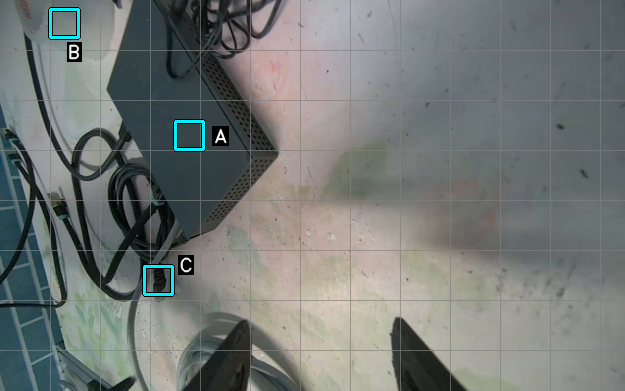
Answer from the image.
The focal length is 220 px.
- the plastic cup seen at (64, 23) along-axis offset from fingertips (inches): 7.7
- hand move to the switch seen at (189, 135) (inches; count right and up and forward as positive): -3.6, 2.2, 4.1
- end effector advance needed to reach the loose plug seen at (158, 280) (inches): 5.0
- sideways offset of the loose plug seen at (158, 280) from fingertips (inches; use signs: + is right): -7.1
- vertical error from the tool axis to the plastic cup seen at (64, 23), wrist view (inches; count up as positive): 5.3
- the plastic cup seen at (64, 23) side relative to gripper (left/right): left
